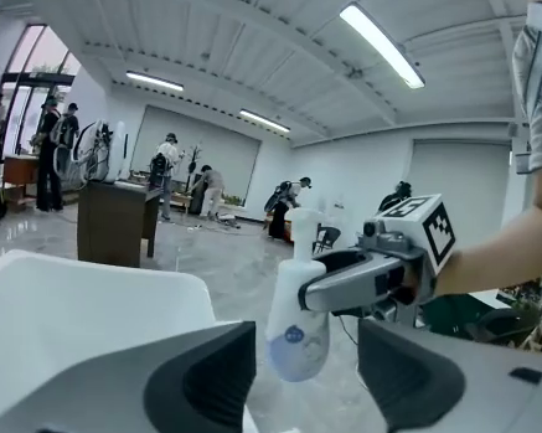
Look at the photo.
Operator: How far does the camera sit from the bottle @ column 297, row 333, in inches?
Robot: 5.7
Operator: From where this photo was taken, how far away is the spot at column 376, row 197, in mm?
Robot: 2984
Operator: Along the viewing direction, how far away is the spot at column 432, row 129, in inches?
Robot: 86.5
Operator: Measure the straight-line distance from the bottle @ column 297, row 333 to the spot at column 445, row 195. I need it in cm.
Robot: 312.8
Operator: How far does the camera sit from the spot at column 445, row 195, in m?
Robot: 2.009
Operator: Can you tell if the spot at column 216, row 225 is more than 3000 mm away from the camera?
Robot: Yes
